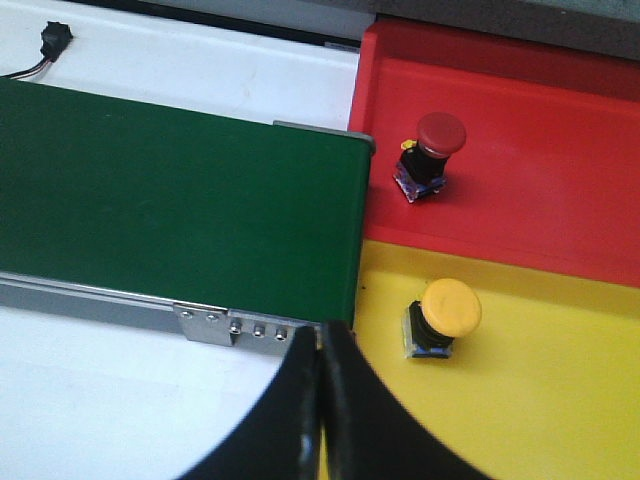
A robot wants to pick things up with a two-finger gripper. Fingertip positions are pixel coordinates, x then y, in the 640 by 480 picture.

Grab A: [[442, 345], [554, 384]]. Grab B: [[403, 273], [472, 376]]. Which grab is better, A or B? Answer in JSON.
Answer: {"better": "B", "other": "finger_hits_object"}

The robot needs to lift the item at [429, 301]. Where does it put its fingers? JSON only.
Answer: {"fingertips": [[404, 290], [475, 353]]}

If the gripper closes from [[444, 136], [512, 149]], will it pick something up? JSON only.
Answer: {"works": false, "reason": "finger_hits_object"}

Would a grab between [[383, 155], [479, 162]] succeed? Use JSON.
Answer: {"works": true}

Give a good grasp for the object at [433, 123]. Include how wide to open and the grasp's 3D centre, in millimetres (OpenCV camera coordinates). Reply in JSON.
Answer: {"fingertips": [[396, 142], [466, 170]], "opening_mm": 60, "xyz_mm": [92, -58, 397]}

